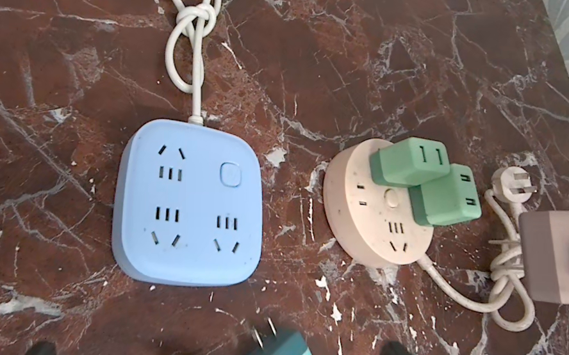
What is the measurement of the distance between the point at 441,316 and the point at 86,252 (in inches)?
12.47

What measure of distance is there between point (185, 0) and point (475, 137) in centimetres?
37.2

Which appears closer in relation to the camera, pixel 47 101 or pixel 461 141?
pixel 47 101

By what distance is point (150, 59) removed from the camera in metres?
0.32

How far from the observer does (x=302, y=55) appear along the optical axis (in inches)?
16.30

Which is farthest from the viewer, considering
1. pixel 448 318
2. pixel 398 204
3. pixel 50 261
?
pixel 448 318

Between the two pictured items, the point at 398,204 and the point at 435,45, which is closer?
the point at 398,204

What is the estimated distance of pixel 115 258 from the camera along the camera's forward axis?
0.27 m

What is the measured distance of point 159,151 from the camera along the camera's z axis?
0.27 meters

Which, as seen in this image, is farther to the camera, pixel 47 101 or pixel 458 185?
pixel 458 185

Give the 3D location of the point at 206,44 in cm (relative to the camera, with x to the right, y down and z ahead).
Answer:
(-6.8, -10.7, 35.2)

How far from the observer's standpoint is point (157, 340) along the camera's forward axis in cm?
27.8

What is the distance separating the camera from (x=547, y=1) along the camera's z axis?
790 millimetres

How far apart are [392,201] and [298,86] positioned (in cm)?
12.5

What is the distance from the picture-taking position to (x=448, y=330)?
1.415 ft

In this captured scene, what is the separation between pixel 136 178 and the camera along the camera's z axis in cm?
26.1

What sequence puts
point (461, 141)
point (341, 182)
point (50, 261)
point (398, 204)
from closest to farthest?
point (50, 261) < point (341, 182) < point (398, 204) < point (461, 141)

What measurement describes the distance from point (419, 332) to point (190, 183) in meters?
0.25

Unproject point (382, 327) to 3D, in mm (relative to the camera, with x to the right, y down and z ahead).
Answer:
(75, 112, 387)

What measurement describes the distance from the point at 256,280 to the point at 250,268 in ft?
0.12

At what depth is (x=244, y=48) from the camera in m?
0.38

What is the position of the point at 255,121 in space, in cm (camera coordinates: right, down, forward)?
(-2.7, -4.6, 36.3)

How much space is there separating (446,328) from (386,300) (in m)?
0.07
